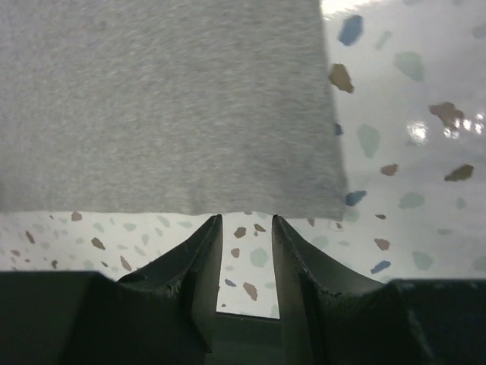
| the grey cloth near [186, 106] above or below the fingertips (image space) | Above |
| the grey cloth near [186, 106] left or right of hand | Left |
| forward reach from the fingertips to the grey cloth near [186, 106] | 109 millimeters |
